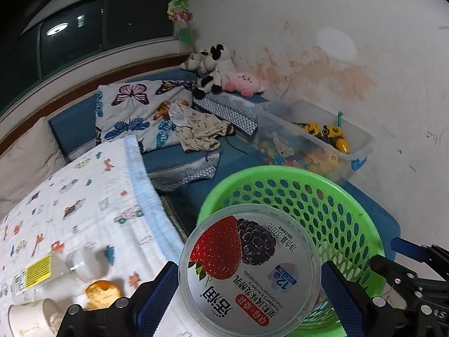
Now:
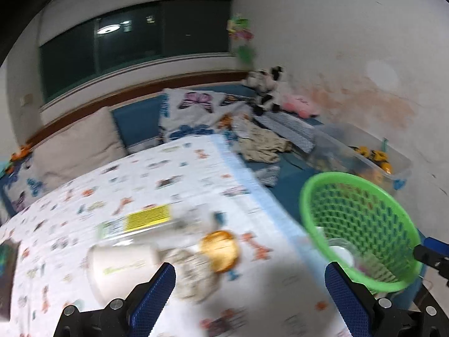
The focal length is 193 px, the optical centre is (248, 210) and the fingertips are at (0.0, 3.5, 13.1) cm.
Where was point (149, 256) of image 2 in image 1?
[42, 317]
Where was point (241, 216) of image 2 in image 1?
[130, 251]
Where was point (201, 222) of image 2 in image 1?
[77, 271]
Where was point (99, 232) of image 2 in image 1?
[14, 288]
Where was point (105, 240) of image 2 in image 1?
[17, 297]
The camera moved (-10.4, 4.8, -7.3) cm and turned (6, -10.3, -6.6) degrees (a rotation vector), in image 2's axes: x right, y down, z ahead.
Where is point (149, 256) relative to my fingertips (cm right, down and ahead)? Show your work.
Same point in image 1: (42, 317)
Lens distortion: too large to triangulate
Estimated depth ≈ 18.0 cm
Right of the camera ≈ -10.5 cm
Down from the camera ≈ 4.8 cm
Offset = (right, down, depth) - fingertips = (-10.5, 4.8, 18.0) - (0.0, 3.5, 13.1) = (-10.5, 1.3, 4.9) cm
Between the fingers? no
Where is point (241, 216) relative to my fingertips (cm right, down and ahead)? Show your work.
Same point in image 1: (130, 251)
Lens distortion: too large to triangulate
Estimated depth ≈ 29.4 cm
Right of the camera = (x - centre x) · depth / focal length = (241 - 248) · 29.4 / 193 = -1.1 cm
Down from the camera = (y - centre y) · depth / focal length = (216 - 210) · 29.4 / 193 = 0.9 cm
Offset = (right, down, depth) - fingertips = (-1.1, 0.9, 29.4) - (0.0, 3.5, 13.1) = (-1.1, -2.6, 16.3) cm
Between the fingers? no
